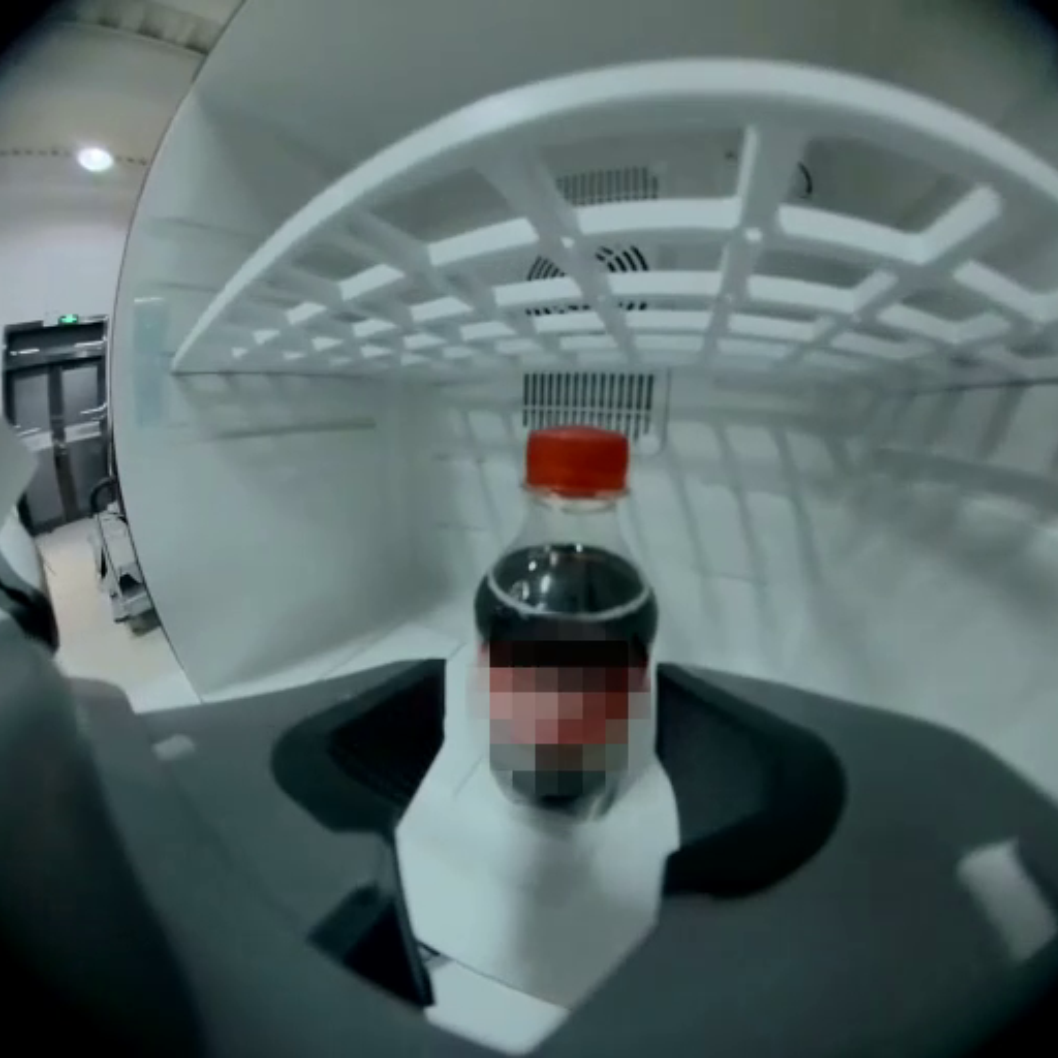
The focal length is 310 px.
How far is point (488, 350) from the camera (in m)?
0.148
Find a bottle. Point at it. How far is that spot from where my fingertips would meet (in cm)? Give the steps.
Where the fingertips would meet: at (522, 665), depth ≈ 10.7 cm
Bottle: at (565, 608), depth ≈ 7.9 cm
Forward = object depth − fingertip depth = 7.9 − 10.7 = -2.8 cm
Right of the fingertips ≈ 1.3 cm
Down from the fingertips ≈ -3.0 cm
Total distance = √(forward² + right² + down²) = √((-2.8)² + 1.3² + (-3.0)²) = 4.3 cm
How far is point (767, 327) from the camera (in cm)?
8.0
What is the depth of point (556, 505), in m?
0.084
